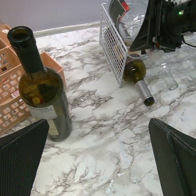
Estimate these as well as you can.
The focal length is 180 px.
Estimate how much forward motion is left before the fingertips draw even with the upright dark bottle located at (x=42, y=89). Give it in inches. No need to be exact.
4 in
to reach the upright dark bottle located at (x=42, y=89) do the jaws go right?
No
